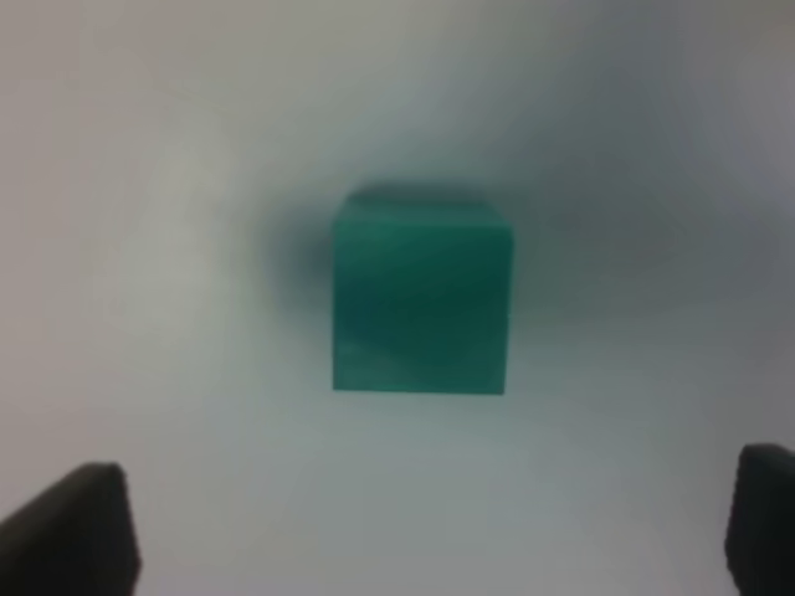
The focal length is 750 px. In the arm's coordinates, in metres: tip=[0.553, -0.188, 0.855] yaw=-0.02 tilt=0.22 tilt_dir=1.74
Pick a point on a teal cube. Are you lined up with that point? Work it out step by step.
Teal cube: pixel (421, 299)
Going straight down, the gripper lands at: (412, 381)
Offset right in the image ≈ 0.002 m
Offset up in the image ≈ 0.020 m
Image right, in the arm's axes = (cos(yaw), sin(yaw)) = (cos(-0.02), sin(-0.02)) = (1.000, -0.020)
Image up, in the arm's axes = (-sin(yaw), cos(yaw)) = (0.020, 1.000)
Move = offset right × image right + offset up × image up = 0.002 × (1.000, -0.020) + 0.020 × (0.020, 1.000) = (0.002, 0.020) m
Goal = tip + move = (0.553, -0.188) + (0.002, 0.020) = (0.555, -0.168) m
Distance to move = √(0.002² + 0.020²) = 0.02010 m
Lined up (within 0.02 m)? 0.02010 ≥ 0.02, so no
